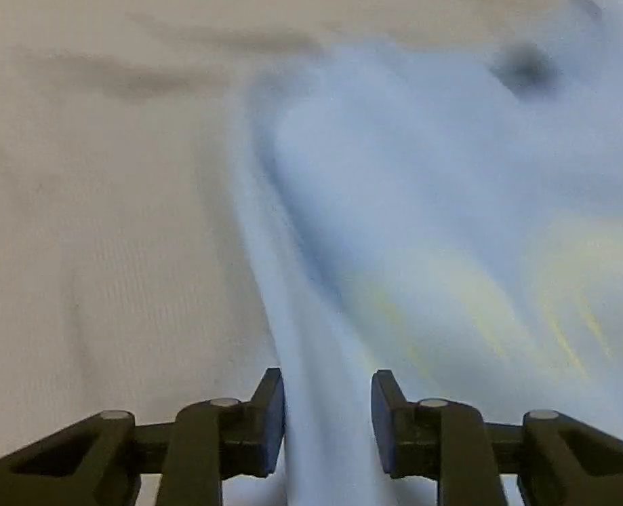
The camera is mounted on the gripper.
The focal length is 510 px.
[request] Guess how far the light blue T-shirt at (579,232) is from the lens. Measure in metres. Answer in a sentence.
[reply] From where the picture was taken, the light blue T-shirt at (579,232) is about 0.231 m away.
[request] Let me know the depth of the bed sheet at (36,165). Measure in metres. Answer in a sentence.
[reply] The distance between the lens and the bed sheet at (36,165) is 0.311 m.
[request] distance camera point (119,426)
Measure in metres. Answer in a sentence.
[reply] The z-distance from the camera to point (119,426) is 0.091 m.
[request] Tell me the depth offset from point (529,318) to point (611,0). Measure in metres. Answer in a sentence.
[reply] With point (529,318) set to zero depth, point (611,0) sits at 0.094 m.
[request] Range to point (31,492) (metres)? Answer in a sentence.
[reply] Point (31,492) has a depth from the camera of 0.062 m.
[request] How far is point (293,214) from me, looking through this camera (metres)? Answer in a sentence.
[reply] In this image, the depth of point (293,214) is roughly 0.258 m.
[request] Which is farther out, point (43,13) or point (407,114)? Answer in a sentence.
[reply] For point (43,13) versus point (407,114), the deeper object is point (43,13).
[request] How far is the bed sheet at (36,165) away from the light blue T-shirt at (579,232) (metres)? Answer in a sentence.
[reply] From the bed sheet at (36,165) to the light blue T-shirt at (579,232) it is 0.340 m.
